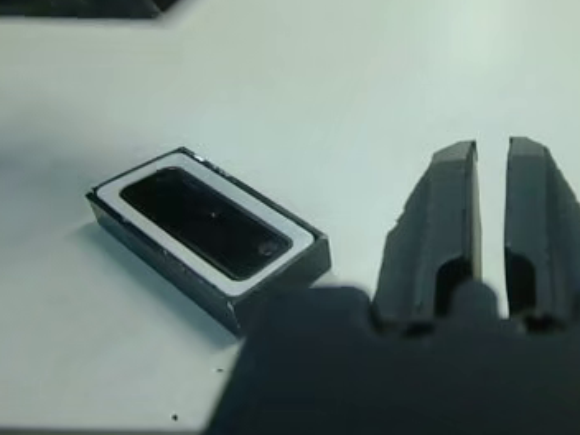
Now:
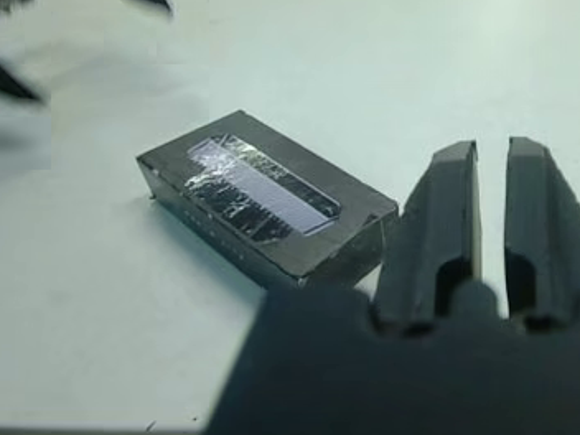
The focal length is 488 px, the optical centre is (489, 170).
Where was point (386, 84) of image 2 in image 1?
[344, 111]
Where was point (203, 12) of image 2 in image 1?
[161, 39]
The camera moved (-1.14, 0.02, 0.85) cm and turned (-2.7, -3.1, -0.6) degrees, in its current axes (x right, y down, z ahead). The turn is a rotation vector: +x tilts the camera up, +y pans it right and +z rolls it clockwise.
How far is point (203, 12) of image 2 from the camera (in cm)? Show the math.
Match in image 1: (161, 39)
Lens distortion: small
With the camera's turn undone = (161, 39) rotated by (2.7, 3.1, 0.6) degrees = (195, 16)
Shift in x = 195 - 203 = -8 px, too small to triangulate
Depth: about 39.8 cm
